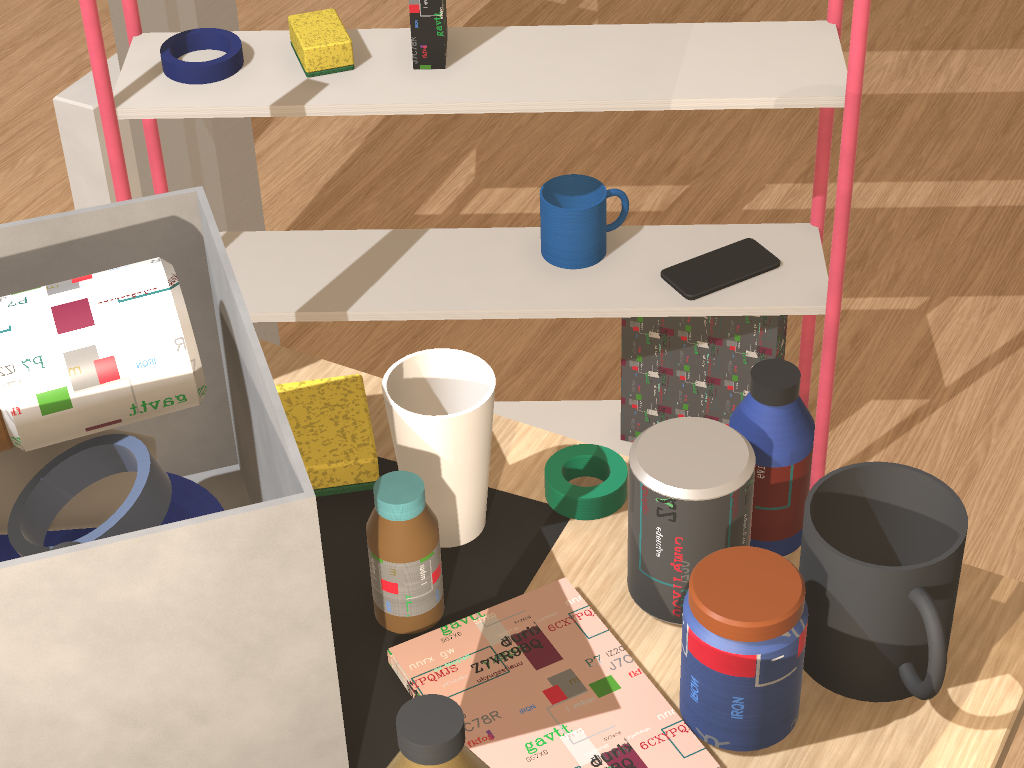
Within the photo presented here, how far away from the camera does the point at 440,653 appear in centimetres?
112.4

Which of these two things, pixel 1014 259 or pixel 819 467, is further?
pixel 1014 259

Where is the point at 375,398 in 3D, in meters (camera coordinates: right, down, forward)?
(-0.096, 0.010, 1.335)

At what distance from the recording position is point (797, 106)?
87.98 inches

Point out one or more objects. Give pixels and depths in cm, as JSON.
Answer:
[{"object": "jar", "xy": [743, 648], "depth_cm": 101.8}, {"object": "cup", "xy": [445, 438], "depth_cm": 114.5}]

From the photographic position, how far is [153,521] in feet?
3.461

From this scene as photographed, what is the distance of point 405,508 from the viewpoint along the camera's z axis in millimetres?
1099

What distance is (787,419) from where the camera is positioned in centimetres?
113.9

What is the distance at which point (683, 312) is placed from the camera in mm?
2423

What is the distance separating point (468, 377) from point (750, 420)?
17.9 centimetres

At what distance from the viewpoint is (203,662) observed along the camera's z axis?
3.167 ft

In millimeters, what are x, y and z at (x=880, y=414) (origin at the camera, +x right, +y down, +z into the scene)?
(532, 44, 2736)

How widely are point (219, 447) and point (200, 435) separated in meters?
0.017

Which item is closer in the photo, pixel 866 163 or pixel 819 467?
pixel 819 467

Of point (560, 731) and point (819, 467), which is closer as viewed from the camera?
point (560, 731)

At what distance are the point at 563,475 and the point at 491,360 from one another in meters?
1.617

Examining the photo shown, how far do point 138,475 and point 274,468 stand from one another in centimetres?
7.9

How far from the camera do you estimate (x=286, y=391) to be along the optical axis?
51.23 inches
